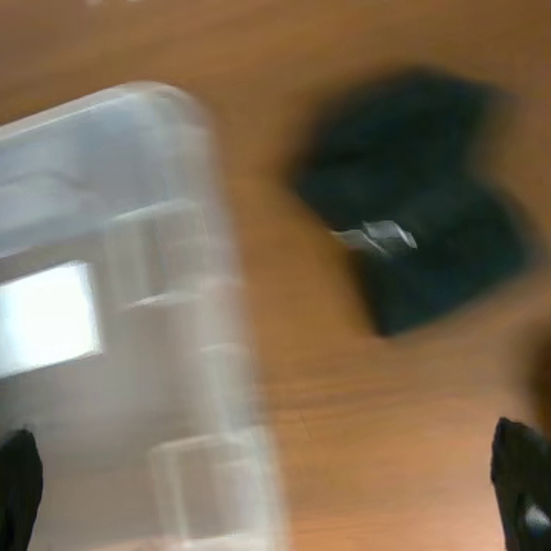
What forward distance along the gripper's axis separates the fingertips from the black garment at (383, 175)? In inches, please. Close to 10.8 in.
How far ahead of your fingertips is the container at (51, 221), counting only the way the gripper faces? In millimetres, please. That'd be 268 mm.
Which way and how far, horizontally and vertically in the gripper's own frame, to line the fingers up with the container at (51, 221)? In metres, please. You'd move 0.142 m to the left and 0.043 m down.
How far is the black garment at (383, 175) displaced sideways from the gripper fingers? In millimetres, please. It's 95 mm to the right.
